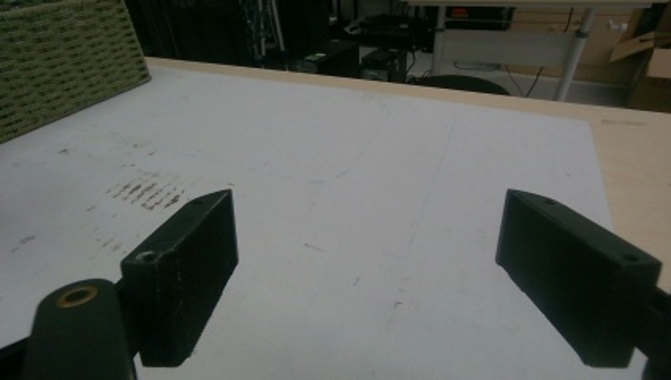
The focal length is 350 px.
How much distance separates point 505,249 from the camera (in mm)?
98

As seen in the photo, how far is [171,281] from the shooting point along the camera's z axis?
0.067 meters

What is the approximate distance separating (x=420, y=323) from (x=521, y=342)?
51mm

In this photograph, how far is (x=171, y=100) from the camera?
45.7cm

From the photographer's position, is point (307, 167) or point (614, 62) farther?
point (614, 62)

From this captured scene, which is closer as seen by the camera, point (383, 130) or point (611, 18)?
point (383, 130)

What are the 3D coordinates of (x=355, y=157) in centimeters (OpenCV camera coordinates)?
(1.9, -2.9, 32.0)

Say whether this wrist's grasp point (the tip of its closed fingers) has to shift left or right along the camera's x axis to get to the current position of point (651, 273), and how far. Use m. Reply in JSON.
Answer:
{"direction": "right", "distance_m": 0.048}

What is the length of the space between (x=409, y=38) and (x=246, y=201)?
2.669 meters

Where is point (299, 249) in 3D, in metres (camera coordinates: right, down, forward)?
(-0.024, 0.041, 0.233)

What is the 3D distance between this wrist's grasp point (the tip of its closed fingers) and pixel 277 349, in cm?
10.8

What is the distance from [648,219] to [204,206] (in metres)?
0.320

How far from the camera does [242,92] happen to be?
1.530 ft

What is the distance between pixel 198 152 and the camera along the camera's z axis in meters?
0.343

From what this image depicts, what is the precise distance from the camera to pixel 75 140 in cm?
38.2

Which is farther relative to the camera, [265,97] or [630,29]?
[630,29]

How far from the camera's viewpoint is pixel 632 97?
1.645 meters

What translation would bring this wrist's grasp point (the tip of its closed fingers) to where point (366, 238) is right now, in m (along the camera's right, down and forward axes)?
(0.013, 0.027, 0.125)

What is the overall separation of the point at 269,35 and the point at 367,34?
84.8 cm

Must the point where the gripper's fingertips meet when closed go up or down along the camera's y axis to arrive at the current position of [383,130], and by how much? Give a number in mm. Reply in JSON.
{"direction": "up", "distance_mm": 67}

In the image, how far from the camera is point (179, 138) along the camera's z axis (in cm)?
37.1

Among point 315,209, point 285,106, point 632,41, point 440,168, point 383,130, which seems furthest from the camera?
point 632,41

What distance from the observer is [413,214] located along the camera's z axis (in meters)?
0.253

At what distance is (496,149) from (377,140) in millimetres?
110

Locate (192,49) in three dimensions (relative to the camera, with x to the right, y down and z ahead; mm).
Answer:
(-793, -773, 1898)

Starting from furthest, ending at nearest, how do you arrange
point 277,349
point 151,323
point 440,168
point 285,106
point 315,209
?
point 285,106 > point 440,168 > point 315,209 > point 277,349 > point 151,323

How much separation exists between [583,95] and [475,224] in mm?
2138
